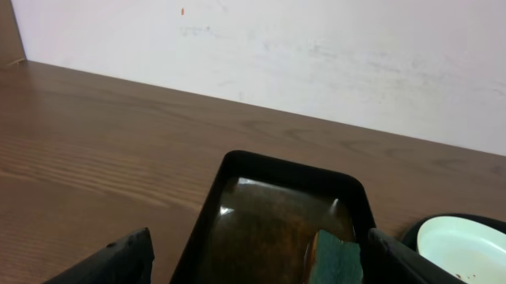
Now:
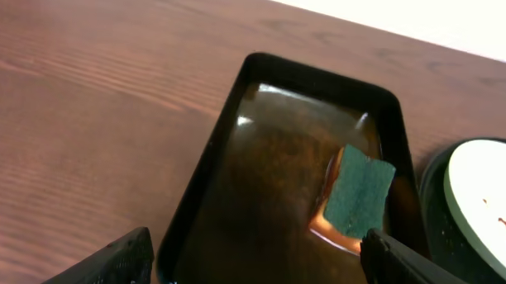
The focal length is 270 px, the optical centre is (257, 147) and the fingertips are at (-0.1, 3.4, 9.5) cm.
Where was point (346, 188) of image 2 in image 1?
[323, 273]
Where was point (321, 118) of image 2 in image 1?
[296, 206]
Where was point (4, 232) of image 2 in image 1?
out of view
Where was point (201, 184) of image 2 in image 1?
[183, 279]
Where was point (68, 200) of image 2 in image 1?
out of view
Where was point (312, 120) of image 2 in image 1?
[289, 208]
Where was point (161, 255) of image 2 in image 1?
out of view
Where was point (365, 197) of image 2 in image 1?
[343, 281]
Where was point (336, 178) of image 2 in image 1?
[313, 264]
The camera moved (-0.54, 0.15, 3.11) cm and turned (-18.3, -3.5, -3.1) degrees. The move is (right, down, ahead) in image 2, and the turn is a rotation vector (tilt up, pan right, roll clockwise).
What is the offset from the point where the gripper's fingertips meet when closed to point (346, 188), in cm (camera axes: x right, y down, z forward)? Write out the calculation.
Match in image 1: (323, 273)
Lens distortion: small
Without the rotation = (323, 273) rotated by (18.3, 3.5, 3.1) degrees = (330, 183)
Shift in x = 330 - 346 = -16 px
Pixels from centre = 330 - 257 = 73 px
Depth = (focal length · move right - pixels from centre · move ahead) / shift = (270 · (-0.54) - 73 · 3.11) / (-16) = (-145.8 - 227.03) / (-16) = -372.83 / (-16) = 23.3 cm
Right of the camera = (x - centre x) · depth / focal length = (346 - 257) · 23.3 / 270 = 7.7 cm
Down from the camera = (y - centre y) · depth / focal length = (188 - 147) · 23.3 / 270 = 3.5 cm
Offset = (right, down, depth) - fingertips = (7.7, 3.5, 23.3) - (-0.1, 3.4, 9.5) = (7.8, 0.1, 13.8) cm
Between the fingers? no
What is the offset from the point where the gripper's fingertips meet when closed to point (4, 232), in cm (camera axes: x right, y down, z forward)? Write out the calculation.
Match in image 1: out of view, so can't triangulate
Depth by eye ≈ 19.3 cm
Right of the camera ≈ -18.4 cm
Down from the camera ≈ 6.2 cm
Offset = (right, down, depth) - fingertips = (-18.4, 6.2, 19.3) - (-0.1, 3.4, 9.5) = (-18.3, 2.8, 9.8) cm
Between the fingers? no
